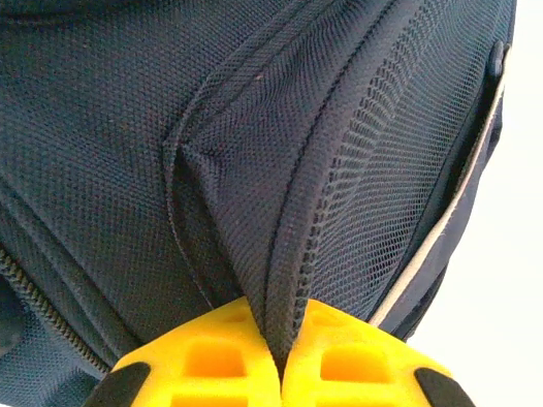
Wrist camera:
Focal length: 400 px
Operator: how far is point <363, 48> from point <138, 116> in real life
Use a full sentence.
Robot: Between point <138, 116> and point <363, 48>, the distance is 4.7 cm.
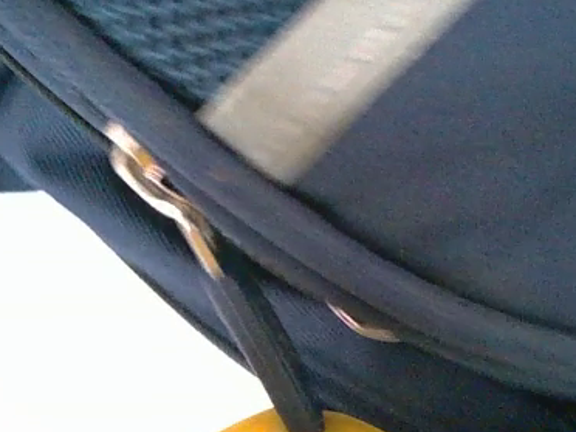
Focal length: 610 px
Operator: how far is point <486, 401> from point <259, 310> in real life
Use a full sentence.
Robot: Between point <259, 310> and point <486, 401>, the distance is 3.9 cm.
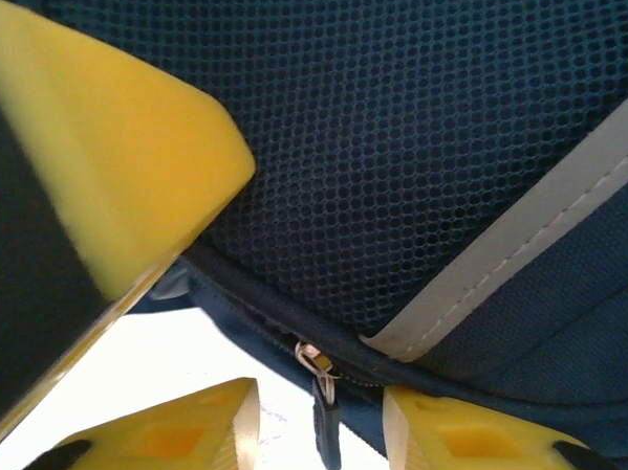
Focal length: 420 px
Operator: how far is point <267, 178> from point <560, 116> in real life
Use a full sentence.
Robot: Between point <560, 116> and point <267, 178>, the distance is 5.3 cm.
